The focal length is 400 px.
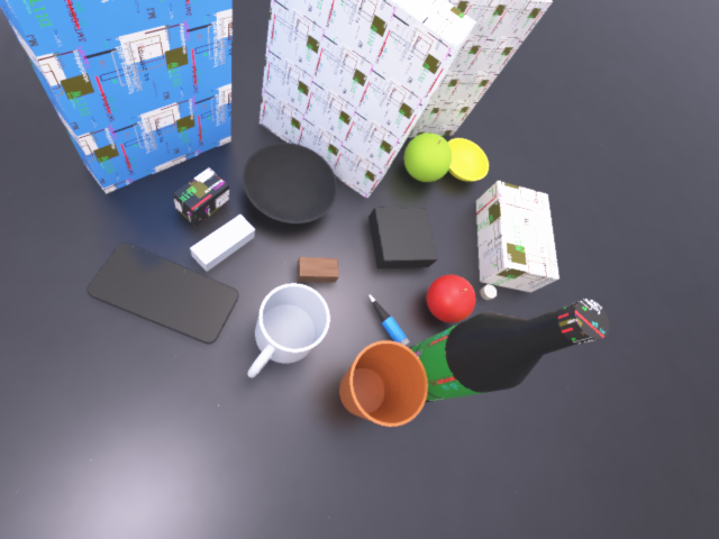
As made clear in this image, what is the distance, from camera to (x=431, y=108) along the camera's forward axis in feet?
2.152

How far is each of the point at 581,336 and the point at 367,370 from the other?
0.983 feet

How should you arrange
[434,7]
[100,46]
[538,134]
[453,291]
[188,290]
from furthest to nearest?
[538,134] > [453,291] > [188,290] > [434,7] > [100,46]

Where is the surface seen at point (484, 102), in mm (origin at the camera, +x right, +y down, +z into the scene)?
(258, -344, 817)

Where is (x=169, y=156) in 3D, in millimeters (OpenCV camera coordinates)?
(-260, -154, 540)

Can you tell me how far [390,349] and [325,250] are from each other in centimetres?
18.9

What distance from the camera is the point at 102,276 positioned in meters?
0.473

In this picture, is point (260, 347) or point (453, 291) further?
point (453, 291)

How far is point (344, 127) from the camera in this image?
54.5 centimetres

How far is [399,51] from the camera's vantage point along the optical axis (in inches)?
16.59

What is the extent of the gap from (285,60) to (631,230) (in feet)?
2.413

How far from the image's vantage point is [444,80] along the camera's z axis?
601 mm

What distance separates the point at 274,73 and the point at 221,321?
33.7 cm

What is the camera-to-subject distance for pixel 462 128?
2.518 ft

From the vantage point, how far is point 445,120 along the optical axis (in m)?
0.701

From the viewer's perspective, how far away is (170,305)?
483mm

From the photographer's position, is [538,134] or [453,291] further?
[538,134]
